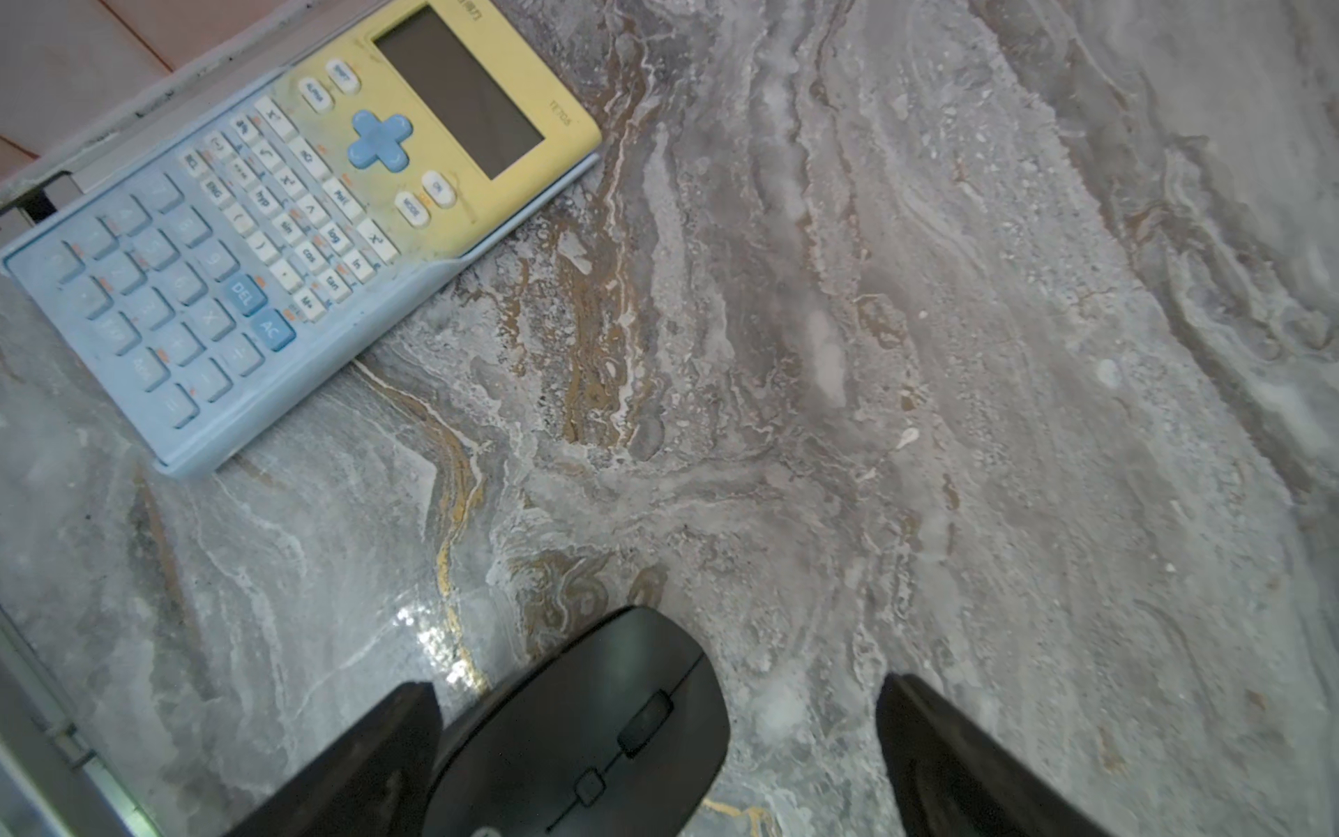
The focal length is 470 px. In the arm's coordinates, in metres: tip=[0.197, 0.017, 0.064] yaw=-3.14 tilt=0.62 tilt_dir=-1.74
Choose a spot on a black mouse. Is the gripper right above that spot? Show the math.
Black mouse: at (593, 748)
Where the gripper would land: (642, 638)
Error right in the image ~ -0.013 m
Error up in the image ~ -0.024 m
Image right, in the arm's axes = (cos(yaw), sin(yaw)) = (cos(-3.14), sin(-3.14)) = (-1.000, -0.002)
Image up, in the arm's axes = (-sin(yaw), cos(yaw)) = (0.002, -1.000)
Move = error right * image right + error up * image up = -0.013 * (-1.000, -0.002) + (-0.024) * (0.002, -1.000) = (0.013, 0.024) m
New position = tip + move = (0.197, 0.017) + (0.013, 0.024) = (0.210, 0.041) m
Distance to move = sqrt(0.013**2 + 0.024**2) = 0.027 m
Lined up (within 0.02 m)? 0.027 >= 0.02, so no
